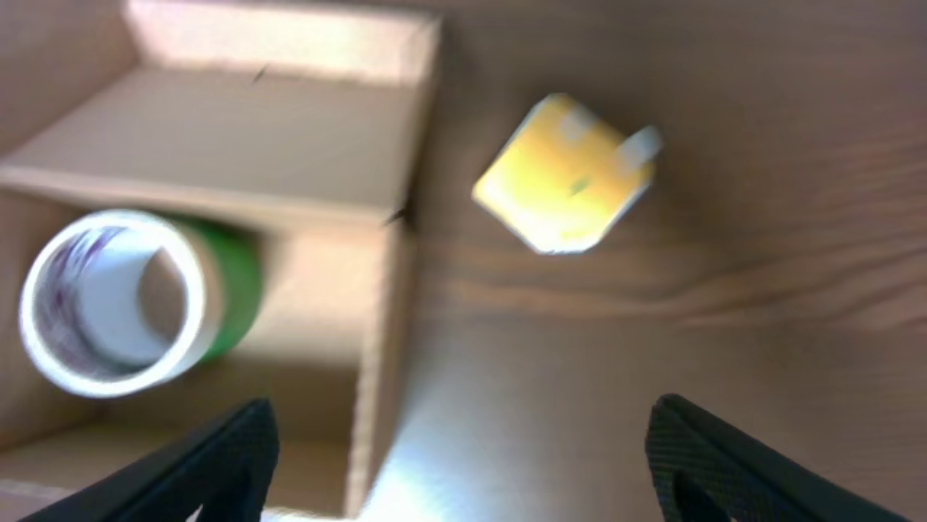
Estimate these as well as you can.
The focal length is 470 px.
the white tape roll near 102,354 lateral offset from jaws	8 inches left
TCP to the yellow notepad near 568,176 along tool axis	9 inches
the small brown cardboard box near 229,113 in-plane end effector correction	5 inches left, 1 inch up
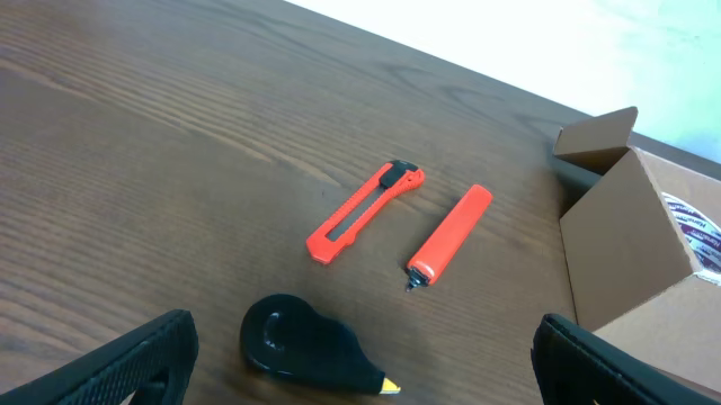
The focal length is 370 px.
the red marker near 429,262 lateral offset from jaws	2 inches right
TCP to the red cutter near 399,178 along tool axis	9 inches
